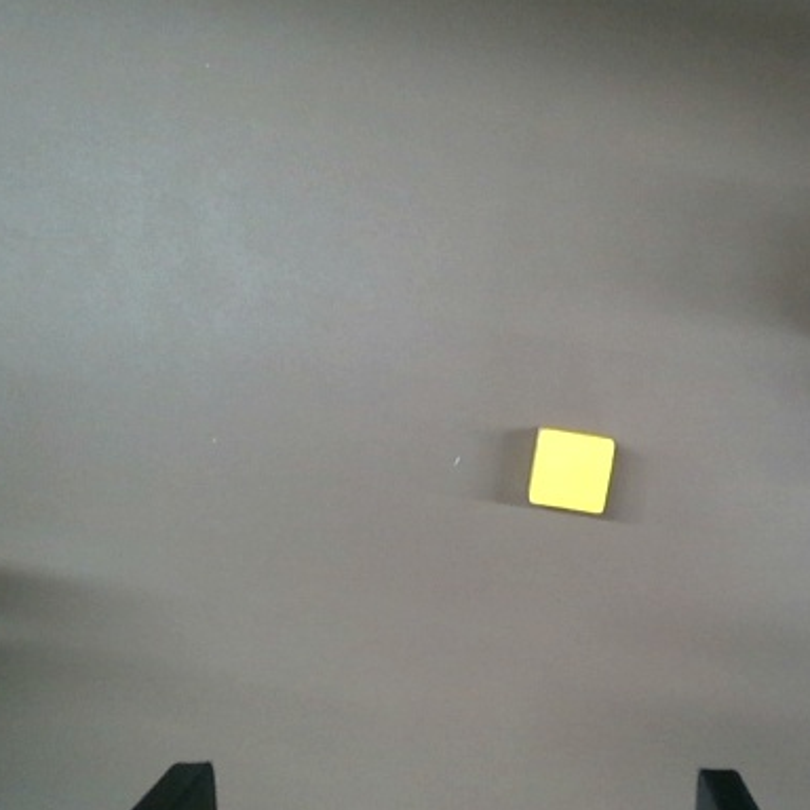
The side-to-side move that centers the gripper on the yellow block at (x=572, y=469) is 5.0 cm to the right.
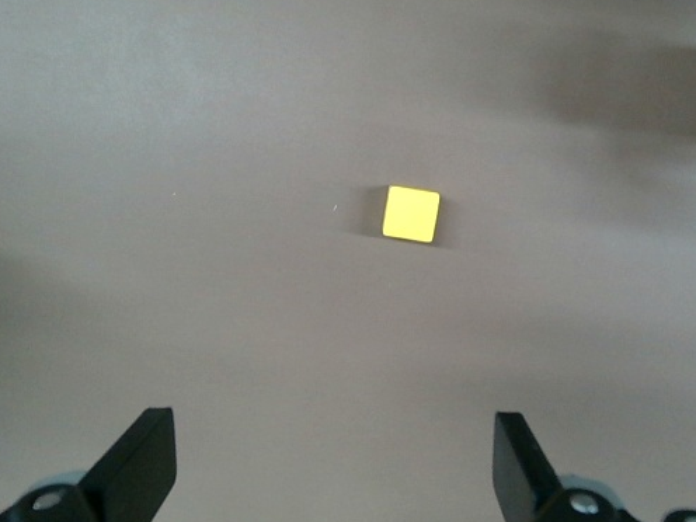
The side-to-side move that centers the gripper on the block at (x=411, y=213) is 5.0 cm to the right.
